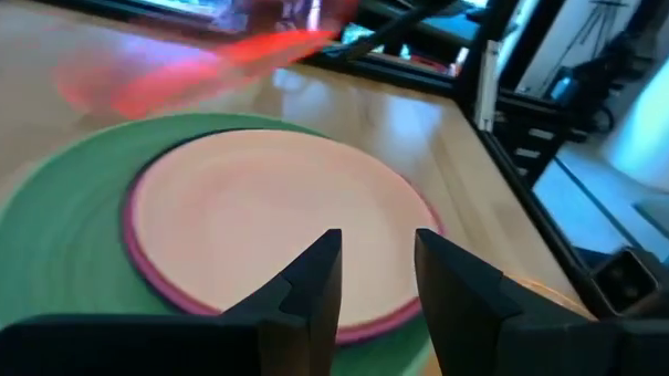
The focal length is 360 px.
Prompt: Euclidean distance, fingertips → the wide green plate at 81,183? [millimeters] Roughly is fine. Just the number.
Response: 210

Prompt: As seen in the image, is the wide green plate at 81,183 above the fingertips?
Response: yes

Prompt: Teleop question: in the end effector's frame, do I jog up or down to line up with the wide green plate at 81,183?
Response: down

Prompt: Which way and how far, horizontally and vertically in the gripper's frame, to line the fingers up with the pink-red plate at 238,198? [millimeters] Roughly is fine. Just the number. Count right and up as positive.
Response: (-84, -41)

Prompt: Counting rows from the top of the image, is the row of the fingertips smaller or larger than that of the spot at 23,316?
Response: smaller

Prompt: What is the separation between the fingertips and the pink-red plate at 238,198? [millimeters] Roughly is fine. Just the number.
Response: 162

